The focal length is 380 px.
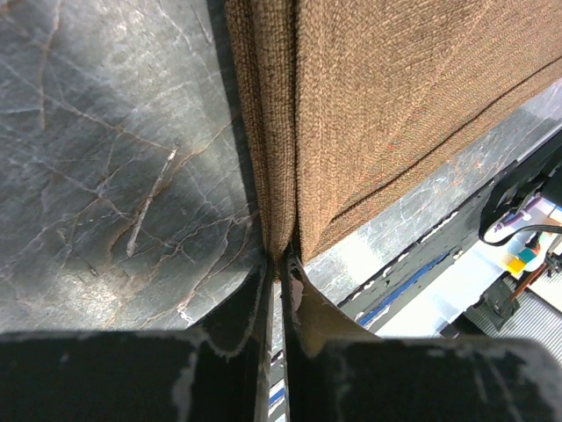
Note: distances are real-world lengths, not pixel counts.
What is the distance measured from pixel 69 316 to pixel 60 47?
0.071 m

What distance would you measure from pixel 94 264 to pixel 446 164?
0.609 feet

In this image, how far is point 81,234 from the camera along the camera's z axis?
8.9cm

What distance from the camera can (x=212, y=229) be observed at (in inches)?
4.65

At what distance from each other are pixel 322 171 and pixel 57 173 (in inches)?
3.05

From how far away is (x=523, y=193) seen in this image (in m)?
0.345

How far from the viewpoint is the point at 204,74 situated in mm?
84

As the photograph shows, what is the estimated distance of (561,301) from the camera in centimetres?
369.2

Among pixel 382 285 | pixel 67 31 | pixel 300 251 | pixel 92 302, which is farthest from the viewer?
pixel 382 285

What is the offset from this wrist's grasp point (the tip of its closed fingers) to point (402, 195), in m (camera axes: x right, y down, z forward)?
(0.062, -0.027, 0.038)

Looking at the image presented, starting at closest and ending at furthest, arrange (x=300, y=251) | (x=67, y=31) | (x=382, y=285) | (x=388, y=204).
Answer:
(x=67, y=31)
(x=300, y=251)
(x=388, y=204)
(x=382, y=285)

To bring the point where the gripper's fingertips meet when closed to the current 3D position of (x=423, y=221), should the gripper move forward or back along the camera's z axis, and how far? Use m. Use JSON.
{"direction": "forward", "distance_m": 0.102}

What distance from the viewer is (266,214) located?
125 millimetres

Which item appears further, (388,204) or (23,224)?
(388,204)

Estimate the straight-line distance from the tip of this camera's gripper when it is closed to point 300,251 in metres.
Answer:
0.011

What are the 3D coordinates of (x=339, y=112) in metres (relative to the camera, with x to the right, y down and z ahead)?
(0.018, -0.030, 0.115)

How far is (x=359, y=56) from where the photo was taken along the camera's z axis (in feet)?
0.346

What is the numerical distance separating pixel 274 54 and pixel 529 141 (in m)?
0.292

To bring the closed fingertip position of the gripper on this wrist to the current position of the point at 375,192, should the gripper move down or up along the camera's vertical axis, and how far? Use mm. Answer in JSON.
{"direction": "up", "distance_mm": 27}

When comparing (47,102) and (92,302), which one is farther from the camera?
(92,302)

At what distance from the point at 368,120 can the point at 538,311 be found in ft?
15.168

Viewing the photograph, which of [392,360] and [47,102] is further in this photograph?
[47,102]

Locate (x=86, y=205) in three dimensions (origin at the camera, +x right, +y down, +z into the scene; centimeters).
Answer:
(-4.4, -0.1, 8.5)

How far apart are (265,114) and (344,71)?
0.027 metres

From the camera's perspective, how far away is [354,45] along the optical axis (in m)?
0.101

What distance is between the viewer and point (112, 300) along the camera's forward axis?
10.9 centimetres

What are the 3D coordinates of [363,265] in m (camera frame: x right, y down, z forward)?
(0.049, 0.033, 0.228)
